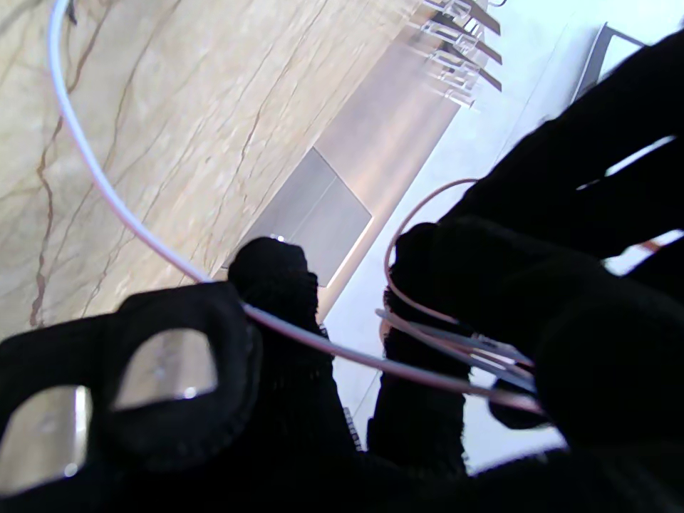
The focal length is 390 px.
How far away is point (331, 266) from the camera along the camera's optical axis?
479 mm

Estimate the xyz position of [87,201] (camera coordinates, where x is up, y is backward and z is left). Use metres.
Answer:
(0.025, -0.166, 0.117)

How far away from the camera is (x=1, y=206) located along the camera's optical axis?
0.126 m

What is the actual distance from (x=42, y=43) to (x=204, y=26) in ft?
0.268

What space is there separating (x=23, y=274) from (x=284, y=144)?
26.4 cm

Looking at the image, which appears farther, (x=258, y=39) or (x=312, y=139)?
(x=312, y=139)

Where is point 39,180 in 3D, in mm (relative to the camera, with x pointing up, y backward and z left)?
(29, -136, 116)

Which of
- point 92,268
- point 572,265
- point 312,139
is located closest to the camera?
point 572,265

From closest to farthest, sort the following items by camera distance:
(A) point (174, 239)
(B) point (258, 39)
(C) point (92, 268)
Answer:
(C) point (92, 268) → (B) point (258, 39) → (A) point (174, 239)

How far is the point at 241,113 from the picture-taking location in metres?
0.257

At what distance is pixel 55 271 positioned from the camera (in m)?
0.173

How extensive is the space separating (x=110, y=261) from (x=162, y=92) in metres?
0.102

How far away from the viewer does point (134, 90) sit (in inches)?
6.10

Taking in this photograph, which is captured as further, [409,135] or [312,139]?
[409,135]

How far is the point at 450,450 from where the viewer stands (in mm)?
103

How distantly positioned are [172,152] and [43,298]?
100mm

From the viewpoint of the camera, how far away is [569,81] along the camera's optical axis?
71.1 centimetres

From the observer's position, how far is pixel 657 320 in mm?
56

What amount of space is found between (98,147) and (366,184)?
399mm

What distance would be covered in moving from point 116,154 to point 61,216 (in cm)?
3.6

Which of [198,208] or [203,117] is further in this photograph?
[198,208]

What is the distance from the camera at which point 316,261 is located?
475 mm

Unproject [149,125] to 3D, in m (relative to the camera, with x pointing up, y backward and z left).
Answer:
(0.063, -0.177, 0.093)
